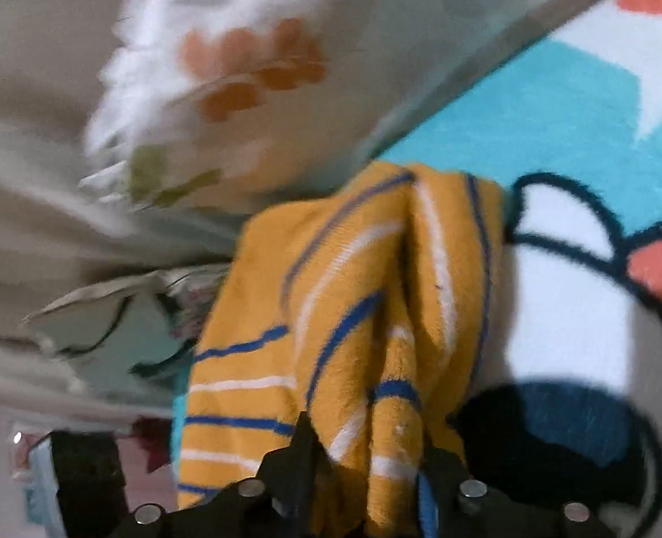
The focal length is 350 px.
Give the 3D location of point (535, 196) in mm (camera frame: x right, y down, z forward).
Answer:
(87, -35, 131)

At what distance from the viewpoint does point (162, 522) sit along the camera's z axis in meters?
0.058

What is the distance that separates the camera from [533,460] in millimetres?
101

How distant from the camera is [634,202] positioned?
0.300 feet

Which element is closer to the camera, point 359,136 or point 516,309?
point 516,309

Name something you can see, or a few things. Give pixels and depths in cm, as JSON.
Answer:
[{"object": "pillow", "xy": [249, 68], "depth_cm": 16.1}, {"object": "sweater", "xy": [341, 303], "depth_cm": 10.6}]

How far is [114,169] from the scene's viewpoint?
0.767ft

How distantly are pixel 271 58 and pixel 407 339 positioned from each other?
0.153 meters

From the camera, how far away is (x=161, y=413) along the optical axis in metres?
0.695

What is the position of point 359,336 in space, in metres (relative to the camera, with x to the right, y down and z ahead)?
(0.008, 0.020, 0.100)

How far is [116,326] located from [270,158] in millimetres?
295

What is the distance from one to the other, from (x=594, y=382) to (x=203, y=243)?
1.392 feet

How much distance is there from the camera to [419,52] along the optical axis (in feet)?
0.526

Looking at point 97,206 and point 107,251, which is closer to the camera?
point 97,206

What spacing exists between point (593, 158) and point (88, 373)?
57.0 centimetres

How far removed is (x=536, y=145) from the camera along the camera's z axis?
0.438 ft

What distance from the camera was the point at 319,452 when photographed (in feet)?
0.310
